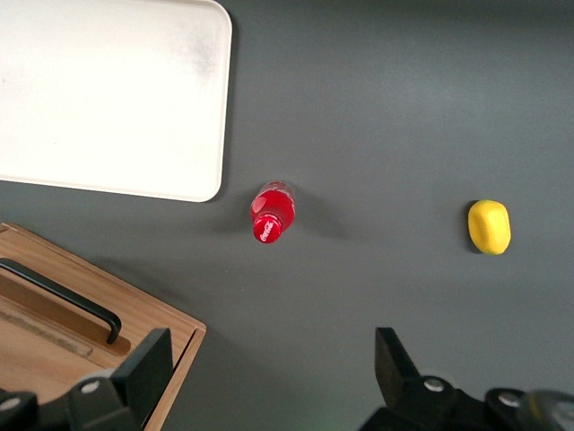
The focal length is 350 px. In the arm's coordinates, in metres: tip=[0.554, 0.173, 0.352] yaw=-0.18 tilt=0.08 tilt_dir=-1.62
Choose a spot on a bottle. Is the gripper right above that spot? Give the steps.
Bottle: at (273, 202)
Where the gripper would land: (279, 231)
Error right in the picture ≈ -0.008 m
Error up in the picture ≈ 0.020 m
Picture right, in the arm's axes = (cos(yaw), sin(yaw)) = (cos(-0.18), sin(-0.18)) = (0.984, -0.179)
Picture up, in the arm's axes = (-sin(yaw), cos(yaw)) = (0.179, 0.984)
Move = error right · picture right + error up · picture up = -0.008 · (0.984, -0.179) + 0.020 · (0.179, 0.984) = (-0.004, 0.021) m
Target = tip + move = (0.554, 0.173) + (-0.004, 0.021) = (0.550, 0.194) m
Distance to move = √((-0.004)² + 0.021²) = 0.021 m
Lined up (within 0.02 m)? 0.021 ≥ 0.02, so no
